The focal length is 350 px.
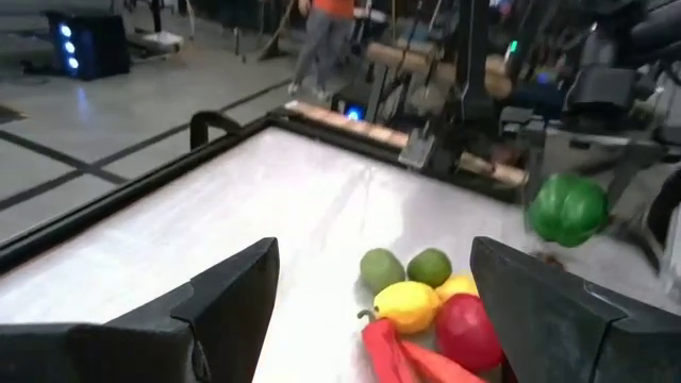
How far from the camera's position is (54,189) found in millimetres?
1643

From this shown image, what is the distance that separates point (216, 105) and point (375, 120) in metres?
1.485

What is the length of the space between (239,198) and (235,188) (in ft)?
0.079

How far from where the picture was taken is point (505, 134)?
42.1 centimetres

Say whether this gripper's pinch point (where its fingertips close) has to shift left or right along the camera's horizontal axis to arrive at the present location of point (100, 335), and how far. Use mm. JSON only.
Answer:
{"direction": "left", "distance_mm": 39}

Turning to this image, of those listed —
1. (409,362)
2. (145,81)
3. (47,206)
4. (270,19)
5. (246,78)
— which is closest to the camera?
(409,362)

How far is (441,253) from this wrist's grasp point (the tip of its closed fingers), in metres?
0.305

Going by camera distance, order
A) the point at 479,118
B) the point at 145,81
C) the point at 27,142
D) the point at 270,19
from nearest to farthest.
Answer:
the point at 479,118
the point at 27,142
the point at 145,81
the point at 270,19

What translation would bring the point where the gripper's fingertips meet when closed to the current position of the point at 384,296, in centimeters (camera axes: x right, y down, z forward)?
(3.1, 8.2, 23.4)

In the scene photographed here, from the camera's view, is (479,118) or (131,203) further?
(479,118)

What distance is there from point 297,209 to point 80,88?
3047mm

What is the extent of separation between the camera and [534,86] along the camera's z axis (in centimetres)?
202.1

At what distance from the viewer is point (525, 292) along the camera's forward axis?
0.079 meters

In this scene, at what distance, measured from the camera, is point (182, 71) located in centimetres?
340.6

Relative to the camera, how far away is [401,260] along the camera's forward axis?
448mm

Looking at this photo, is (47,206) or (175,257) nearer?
(175,257)

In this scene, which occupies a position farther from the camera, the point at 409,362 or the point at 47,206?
the point at 47,206

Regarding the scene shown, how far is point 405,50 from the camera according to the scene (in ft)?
6.085

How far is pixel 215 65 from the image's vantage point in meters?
3.776

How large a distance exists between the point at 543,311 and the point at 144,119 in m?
2.825

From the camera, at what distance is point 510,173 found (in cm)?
70.2

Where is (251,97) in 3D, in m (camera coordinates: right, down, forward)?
(-0.847, -0.895, 3.162)

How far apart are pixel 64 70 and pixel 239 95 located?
136.3cm

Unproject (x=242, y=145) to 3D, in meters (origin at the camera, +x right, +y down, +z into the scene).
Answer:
(-0.186, -0.091, 0.630)

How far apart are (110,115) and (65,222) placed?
2476 millimetres

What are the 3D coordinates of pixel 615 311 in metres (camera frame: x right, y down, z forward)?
(0.049, 0.021, 0.061)

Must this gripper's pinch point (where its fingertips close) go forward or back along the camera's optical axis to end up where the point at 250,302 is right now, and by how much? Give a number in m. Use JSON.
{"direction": "back", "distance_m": 0.026}
